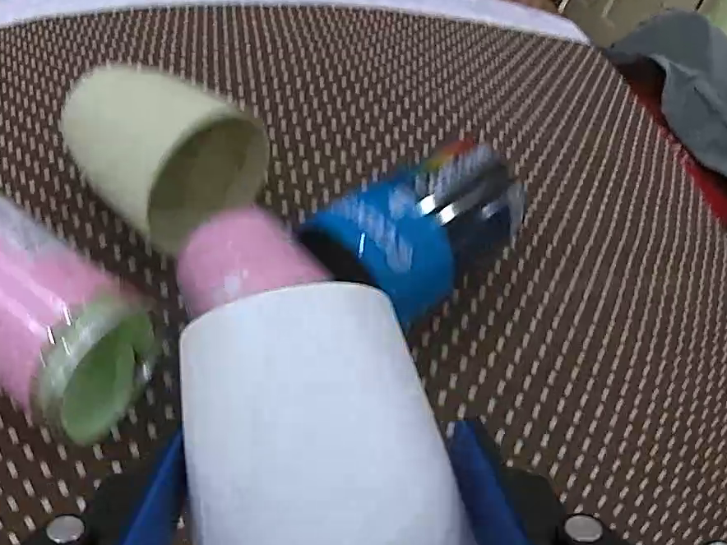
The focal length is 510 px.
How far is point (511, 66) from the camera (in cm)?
42.2
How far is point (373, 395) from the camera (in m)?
0.10
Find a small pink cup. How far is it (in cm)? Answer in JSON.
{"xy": [241, 252], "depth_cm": 20.6}
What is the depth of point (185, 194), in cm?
24.8
